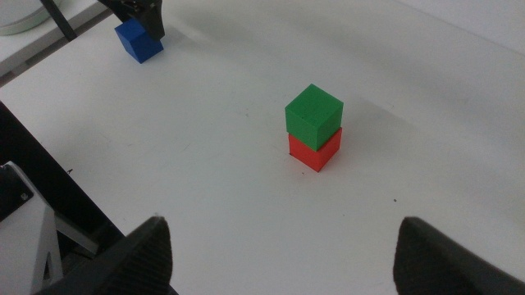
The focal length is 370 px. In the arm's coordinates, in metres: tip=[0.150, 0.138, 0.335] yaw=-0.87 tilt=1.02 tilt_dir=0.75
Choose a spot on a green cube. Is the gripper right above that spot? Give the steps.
Green cube: pixel (314, 111)
Where the gripper would land: below the picture
Gap right in the picture: about 0.039 m
Gap up in the picture: about 0.254 m
Picture right, in the arm's axes = (cos(yaw), sin(yaw)) = (cos(-0.87), sin(-0.87)) = (0.645, -0.764)
Picture up, in the arm's axes = (-sin(yaw), cos(yaw)) = (0.764, 0.645)
Move = gap right * picture right + gap up * picture up = 0.039 * (0.645, -0.764) + 0.254 * (0.764, 0.645) = (0.219, 0.134) m
New position = tip + move = (0.150, 0.138) + (0.219, 0.134) = (0.369, 0.272) m
Distance to move = sqrt(0.219^2 + 0.134^2) = 0.257 m
Lined up (within 0.02 m)? 0.257 >= 0.02, so no
